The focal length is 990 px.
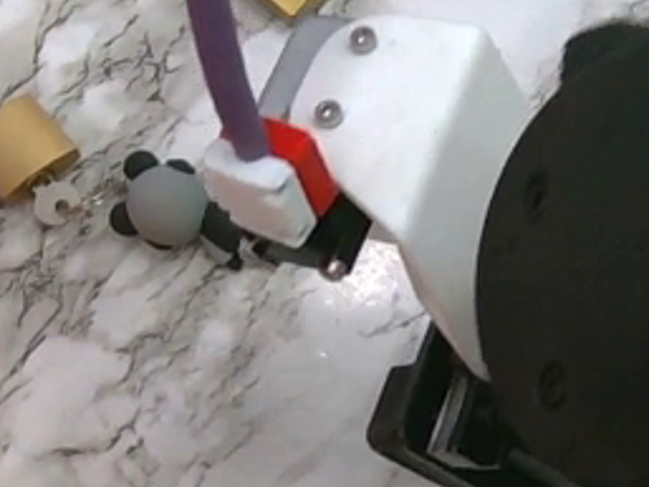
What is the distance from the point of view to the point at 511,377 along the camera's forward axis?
0.141 m

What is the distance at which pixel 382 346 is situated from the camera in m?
0.355

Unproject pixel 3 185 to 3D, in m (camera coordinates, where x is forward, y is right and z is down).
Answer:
(0.355, -0.104, -0.017)

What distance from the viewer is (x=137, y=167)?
1.145ft

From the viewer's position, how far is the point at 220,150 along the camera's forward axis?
0.658ft

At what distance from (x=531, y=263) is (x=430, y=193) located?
5.7cm

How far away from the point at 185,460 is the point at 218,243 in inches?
2.95

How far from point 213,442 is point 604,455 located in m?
0.236

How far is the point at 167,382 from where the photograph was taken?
349 mm

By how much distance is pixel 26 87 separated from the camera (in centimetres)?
37.7

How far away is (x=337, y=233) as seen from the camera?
0.681 ft

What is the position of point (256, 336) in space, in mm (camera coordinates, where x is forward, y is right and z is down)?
(355, -23, 33)

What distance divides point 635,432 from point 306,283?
0.245 meters

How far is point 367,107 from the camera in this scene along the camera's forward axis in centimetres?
20.3

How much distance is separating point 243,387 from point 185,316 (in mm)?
32

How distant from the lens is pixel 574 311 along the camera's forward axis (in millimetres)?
131

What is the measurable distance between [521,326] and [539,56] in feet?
0.880

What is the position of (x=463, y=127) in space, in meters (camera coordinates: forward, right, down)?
(0.201, 0.028, -0.023)
